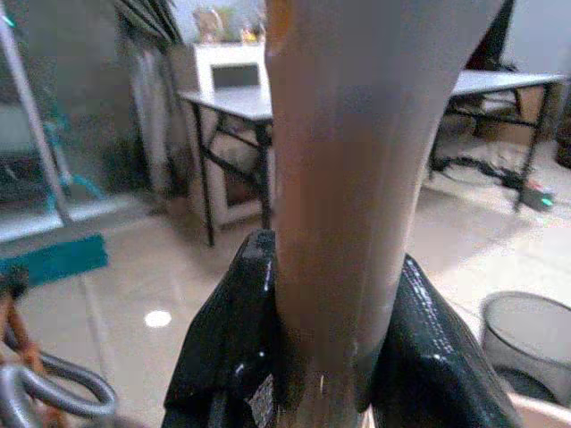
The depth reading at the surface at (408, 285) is 64 mm.
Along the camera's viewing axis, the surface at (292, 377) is 66 mm out.
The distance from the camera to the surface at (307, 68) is 55 mm.
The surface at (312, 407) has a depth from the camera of 67 mm.
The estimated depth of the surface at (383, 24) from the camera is 49 mm.
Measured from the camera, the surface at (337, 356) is 60 mm away.
